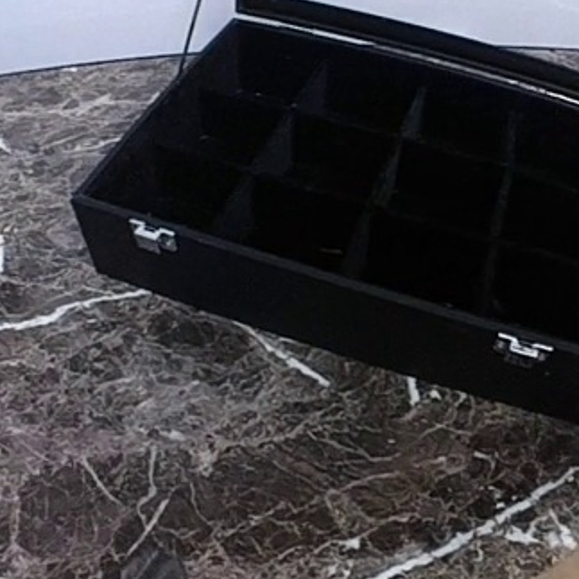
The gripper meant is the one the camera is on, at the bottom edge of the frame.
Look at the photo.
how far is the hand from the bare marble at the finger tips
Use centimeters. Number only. 32.8
